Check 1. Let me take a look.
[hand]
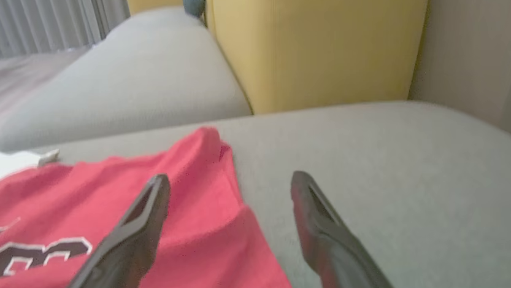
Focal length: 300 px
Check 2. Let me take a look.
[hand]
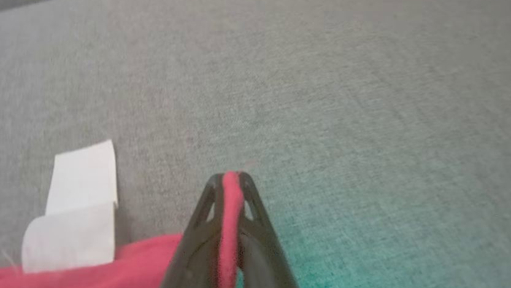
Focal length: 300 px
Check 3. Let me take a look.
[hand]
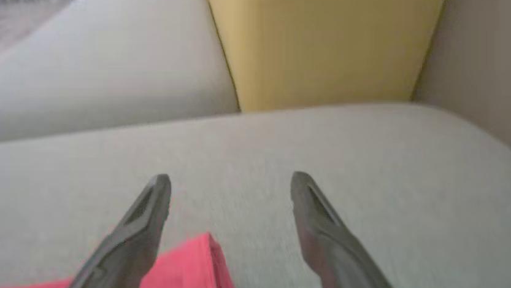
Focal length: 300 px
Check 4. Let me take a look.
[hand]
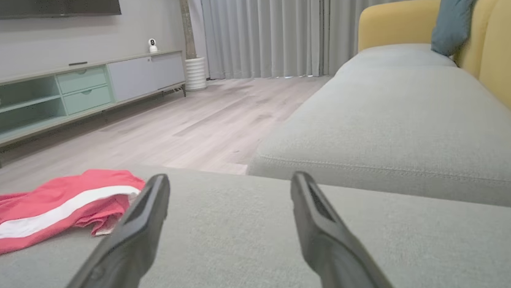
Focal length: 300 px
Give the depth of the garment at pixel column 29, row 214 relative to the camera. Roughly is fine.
Roughly 38 cm.

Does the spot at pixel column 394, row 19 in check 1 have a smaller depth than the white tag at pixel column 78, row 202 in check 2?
No.

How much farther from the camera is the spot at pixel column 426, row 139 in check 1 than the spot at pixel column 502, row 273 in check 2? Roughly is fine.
28 cm.

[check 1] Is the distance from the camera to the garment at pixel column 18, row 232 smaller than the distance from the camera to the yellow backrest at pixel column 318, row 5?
Yes.

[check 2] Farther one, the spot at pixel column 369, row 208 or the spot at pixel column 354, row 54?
The spot at pixel column 354, row 54.

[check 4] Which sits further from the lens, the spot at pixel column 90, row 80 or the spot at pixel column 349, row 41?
The spot at pixel column 349, row 41.

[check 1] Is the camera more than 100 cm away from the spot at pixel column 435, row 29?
No.

